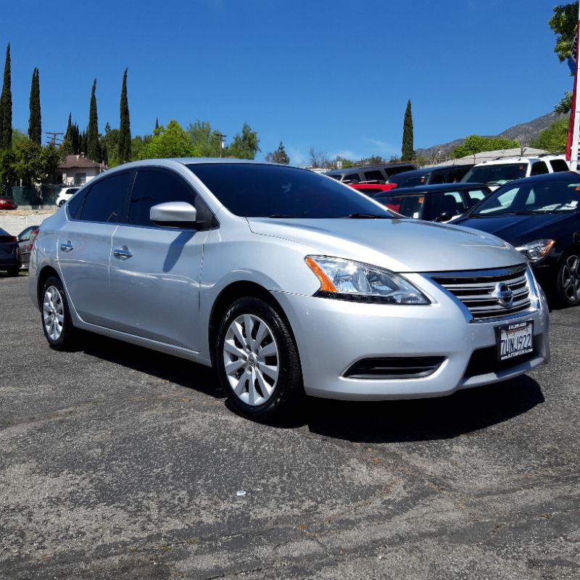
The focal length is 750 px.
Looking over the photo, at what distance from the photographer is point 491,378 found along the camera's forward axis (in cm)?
397

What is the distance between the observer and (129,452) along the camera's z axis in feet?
12.7

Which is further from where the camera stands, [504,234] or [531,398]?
[504,234]

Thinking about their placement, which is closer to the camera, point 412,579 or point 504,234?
point 412,579

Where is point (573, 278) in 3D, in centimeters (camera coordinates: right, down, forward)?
(302, -12, 801)

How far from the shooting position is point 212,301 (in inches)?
177

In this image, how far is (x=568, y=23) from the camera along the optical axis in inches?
1362

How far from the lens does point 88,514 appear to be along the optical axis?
3.11 m

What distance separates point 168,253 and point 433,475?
234 centimetres

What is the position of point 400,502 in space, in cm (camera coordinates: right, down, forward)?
(46, 89, 313)

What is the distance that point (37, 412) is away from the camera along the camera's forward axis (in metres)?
4.67

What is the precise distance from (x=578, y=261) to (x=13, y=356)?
18.9 feet

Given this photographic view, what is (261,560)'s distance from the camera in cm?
266

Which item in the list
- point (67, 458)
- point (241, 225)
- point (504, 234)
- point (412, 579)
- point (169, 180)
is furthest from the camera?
point (504, 234)

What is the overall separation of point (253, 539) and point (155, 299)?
8.06 feet

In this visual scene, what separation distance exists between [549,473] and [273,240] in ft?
6.07

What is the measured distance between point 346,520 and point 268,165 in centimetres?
322

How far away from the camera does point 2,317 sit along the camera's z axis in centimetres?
905

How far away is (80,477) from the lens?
353 centimetres

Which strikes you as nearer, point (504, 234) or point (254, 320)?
point (254, 320)

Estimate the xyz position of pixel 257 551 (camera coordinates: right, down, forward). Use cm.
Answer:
(-12, 95, 273)

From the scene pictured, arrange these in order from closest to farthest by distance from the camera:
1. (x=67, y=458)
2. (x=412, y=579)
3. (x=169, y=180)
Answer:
1. (x=412, y=579)
2. (x=67, y=458)
3. (x=169, y=180)

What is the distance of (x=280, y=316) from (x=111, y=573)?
175 centimetres
